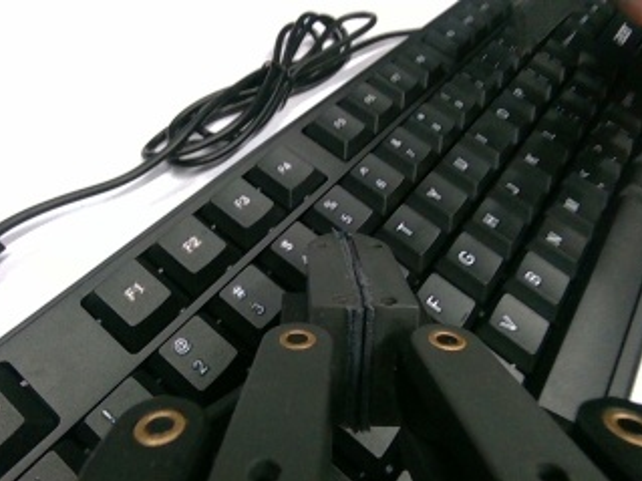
depth reading for the spot at pixel (572, 355): 120 mm.
depth reading for the spot at pixel (226, 308): 107 mm.
depth reading for the spot at pixel (29, 445): 84 mm.
depth reading for the spot at pixel (21, 123): 154 mm.
depth reading for the spot at pixel (610, 115): 187 mm.
depth reading for the spot at pixel (516, 133): 167 mm.
estimated depth of the spot at pixel (232, 226): 120 mm.
point-to-point distance the spot at pixel (516, 133)–the spot at pixel (572, 355): 86 mm.
